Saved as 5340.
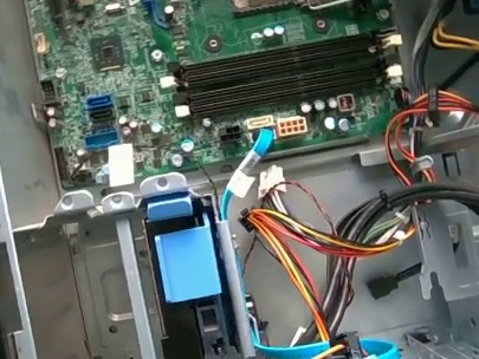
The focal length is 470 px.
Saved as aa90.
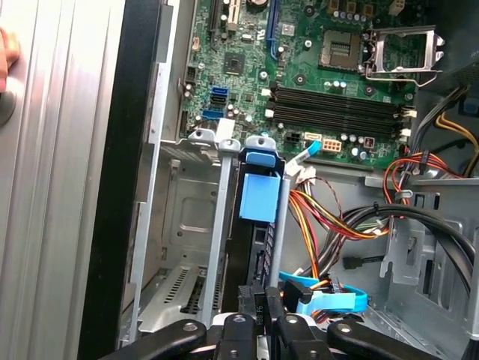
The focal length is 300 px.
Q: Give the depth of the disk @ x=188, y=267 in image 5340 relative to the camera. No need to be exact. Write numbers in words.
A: one hundred seventy-two millimetres
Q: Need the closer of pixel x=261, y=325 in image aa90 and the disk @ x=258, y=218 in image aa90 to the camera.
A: pixel x=261, y=325 in image aa90
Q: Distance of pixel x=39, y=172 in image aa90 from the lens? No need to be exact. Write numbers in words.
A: three hundred twenty-five millimetres
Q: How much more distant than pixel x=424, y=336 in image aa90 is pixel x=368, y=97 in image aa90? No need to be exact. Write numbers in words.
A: fifty-nine millimetres
